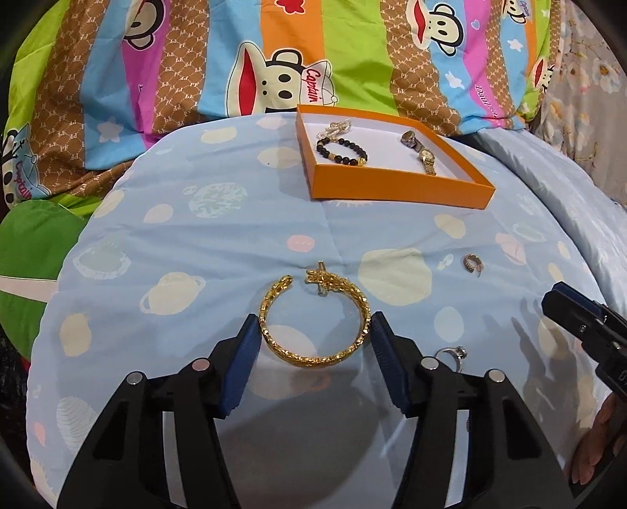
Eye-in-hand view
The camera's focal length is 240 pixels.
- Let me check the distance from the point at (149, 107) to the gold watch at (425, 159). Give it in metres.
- 0.519 metres.
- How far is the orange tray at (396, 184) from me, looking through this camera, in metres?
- 0.194 metres.
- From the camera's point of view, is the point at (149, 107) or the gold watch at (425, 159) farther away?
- The point at (149, 107).
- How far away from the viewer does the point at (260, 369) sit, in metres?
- 0.110 metres.
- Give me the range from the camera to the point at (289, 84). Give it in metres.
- 0.363 metres.
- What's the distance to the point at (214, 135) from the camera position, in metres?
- 0.283 metres.
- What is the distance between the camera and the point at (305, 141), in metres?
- 0.220 metres.
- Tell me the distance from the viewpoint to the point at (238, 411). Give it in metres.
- 0.094 metres.
